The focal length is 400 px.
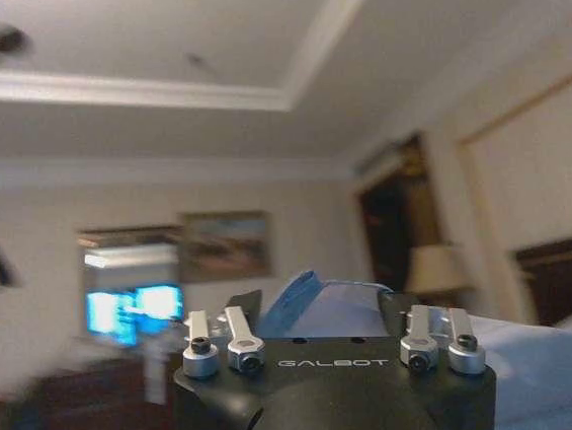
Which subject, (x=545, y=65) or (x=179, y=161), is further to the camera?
(x=179, y=161)

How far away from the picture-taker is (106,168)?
11.290 ft

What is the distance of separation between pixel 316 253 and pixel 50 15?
8.965 ft

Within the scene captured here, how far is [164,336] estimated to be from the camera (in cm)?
285.9

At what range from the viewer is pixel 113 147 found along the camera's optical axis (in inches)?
126.71

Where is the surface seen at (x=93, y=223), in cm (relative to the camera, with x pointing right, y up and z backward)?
(-156.8, -7.0, -330.2)

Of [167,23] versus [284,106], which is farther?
[284,106]

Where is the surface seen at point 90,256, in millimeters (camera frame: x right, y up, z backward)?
(-1540, -324, -3195)

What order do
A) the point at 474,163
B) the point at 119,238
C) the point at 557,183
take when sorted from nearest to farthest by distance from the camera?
the point at 557,183
the point at 474,163
the point at 119,238

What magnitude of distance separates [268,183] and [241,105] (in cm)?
113.5

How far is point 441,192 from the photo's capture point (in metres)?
2.91

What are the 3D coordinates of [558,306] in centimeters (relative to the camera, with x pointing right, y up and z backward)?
(144.1, -48.6, -205.5)

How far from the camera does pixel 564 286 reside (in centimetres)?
201.6

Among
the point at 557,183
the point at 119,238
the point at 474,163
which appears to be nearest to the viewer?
the point at 557,183

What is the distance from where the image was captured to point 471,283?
2.54m

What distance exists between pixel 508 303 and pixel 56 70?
3076 millimetres

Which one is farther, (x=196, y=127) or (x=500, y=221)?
(x=196, y=127)

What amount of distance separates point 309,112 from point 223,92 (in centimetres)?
68.3

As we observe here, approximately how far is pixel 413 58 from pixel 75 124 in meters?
2.33

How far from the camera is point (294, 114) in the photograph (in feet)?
10.11

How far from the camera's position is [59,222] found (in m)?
3.23

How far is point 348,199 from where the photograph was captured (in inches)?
162.48

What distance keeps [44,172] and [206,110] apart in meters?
1.51
